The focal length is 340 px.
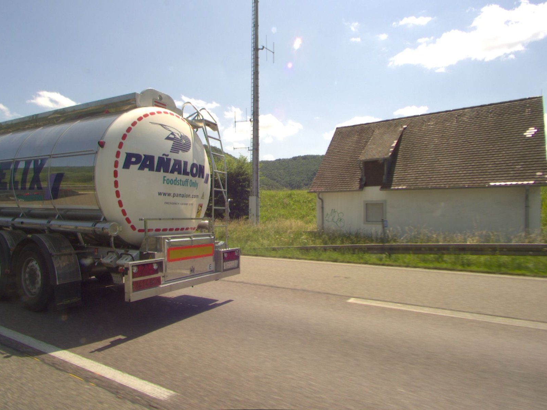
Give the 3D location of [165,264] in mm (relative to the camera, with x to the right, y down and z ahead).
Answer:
(-1427, 760, 4348)

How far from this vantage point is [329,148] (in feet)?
70.8

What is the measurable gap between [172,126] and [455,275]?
7922mm

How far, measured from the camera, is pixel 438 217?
16.2 meters

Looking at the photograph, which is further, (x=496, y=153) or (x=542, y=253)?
(x=496, y=153)

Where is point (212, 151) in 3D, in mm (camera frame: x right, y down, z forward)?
(-1019, -848, 5558)

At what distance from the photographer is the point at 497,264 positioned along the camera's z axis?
30.4 ft

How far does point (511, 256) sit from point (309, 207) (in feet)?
75.2

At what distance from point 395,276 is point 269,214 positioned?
24.0 metres

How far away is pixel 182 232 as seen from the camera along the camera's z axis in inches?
198

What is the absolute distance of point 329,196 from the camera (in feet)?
63.7

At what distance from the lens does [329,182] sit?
1938 cm

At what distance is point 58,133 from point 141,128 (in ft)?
6.61

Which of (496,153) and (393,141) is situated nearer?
(496,153)

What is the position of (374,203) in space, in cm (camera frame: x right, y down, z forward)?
(525, -7, 1792)

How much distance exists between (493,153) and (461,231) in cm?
369

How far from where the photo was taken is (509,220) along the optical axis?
48.4 feet

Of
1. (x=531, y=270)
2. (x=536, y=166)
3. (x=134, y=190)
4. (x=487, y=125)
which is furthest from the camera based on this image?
(x=487, y=125)

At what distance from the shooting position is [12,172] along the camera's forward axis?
5.59 metres

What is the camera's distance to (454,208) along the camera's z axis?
15.9 metres

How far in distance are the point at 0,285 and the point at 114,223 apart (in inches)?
97.3

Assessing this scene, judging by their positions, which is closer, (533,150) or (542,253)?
(542,253)

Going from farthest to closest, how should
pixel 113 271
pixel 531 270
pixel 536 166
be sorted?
pixel 536 166
pixel 531 270
pixel 113 271
